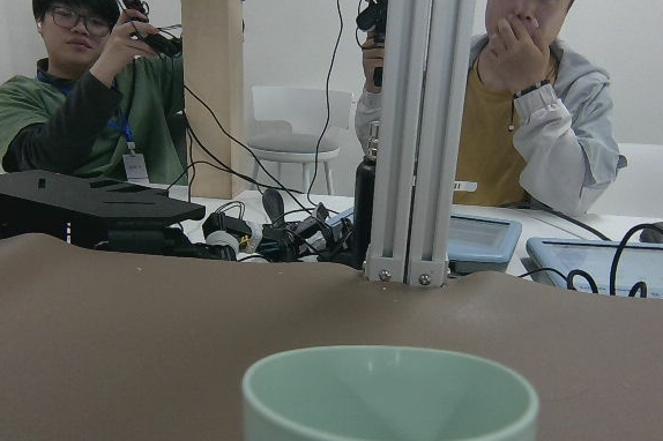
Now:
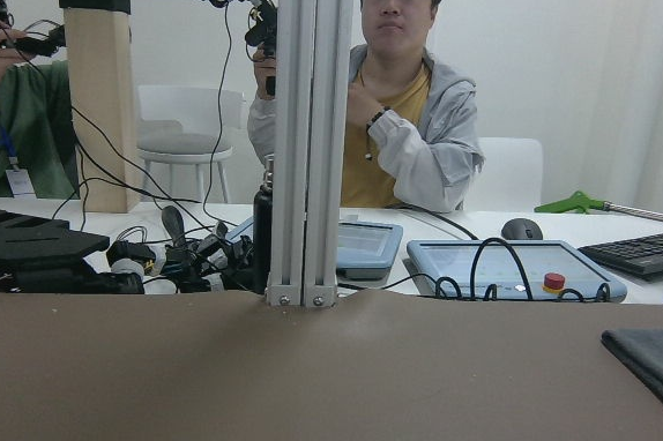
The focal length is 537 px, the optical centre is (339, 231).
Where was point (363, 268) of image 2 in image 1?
[475, 261]
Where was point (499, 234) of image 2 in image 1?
[638, 238]
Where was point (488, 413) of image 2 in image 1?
[652, 428]
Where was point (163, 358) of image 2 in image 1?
[244, 324]
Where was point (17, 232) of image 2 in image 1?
[116, 195]
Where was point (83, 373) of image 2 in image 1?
[156, 331]
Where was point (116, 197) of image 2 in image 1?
[221, 183]
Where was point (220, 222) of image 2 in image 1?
[320, 205]
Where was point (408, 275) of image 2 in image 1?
[526, 272]
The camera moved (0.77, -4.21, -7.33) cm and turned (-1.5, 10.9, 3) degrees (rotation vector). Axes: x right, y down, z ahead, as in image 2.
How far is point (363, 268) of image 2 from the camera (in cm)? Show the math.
Same point in image 1: (475, 261)
Lens distortion: small
With the camera's turn undone = (475, 261) rotated by (1.5, -10.9, -3) degrees = (371, 242)
Parallax in y = 242 - 268 = -26 px
Pixels from centre = 242 - 231 = 11 px
Depth = (focal length * move down - pixels from centre * move ahead) / parallax = (537 * (-4.21) - 11 * (-7.33)) / (-26) = (-2260.77 - (-80.63)) / (-26) = -2180.14 / (-26) = 83.9 cm
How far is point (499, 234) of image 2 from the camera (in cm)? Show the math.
Same point in image 1: (638, 238)
Lens distortion: small
With the camera's turn undone = (638, 238) rotated by (1.5, -10.9, -3) degrees = (515, 212)
Parallax in y = 212 - 234 = -22 px
Pixels from centre = 212 - 231 = -19 px
Depth = (focal length * move down - pixels from centre * move ahead) / parallax = (537 * (-4.21) - (-19) * (-7.33)) / (-22) = (-2260.77 - 139.27) / (-22) = -2400.04 / (-22) = 109.1 cm
